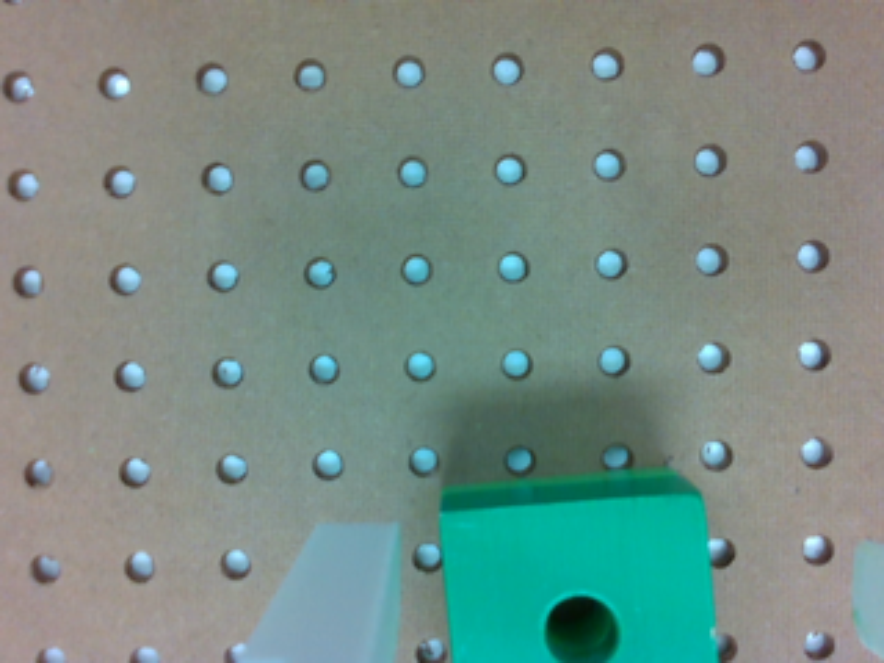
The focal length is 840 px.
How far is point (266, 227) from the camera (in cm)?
22.0
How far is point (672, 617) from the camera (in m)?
0.191
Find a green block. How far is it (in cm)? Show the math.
Position in the image: (575, 570)
Edge pixels: (447, 580), (709, 563)
Size in the image = √((709 − 447)² + (580 − 563)²) = 263 px
Real size ≈ 5.9 cm
Depth = focal length × real size ÷ size in the image = 840 × 5.9 ÷ 263 = 18.8 cm
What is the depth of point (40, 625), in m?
0.226
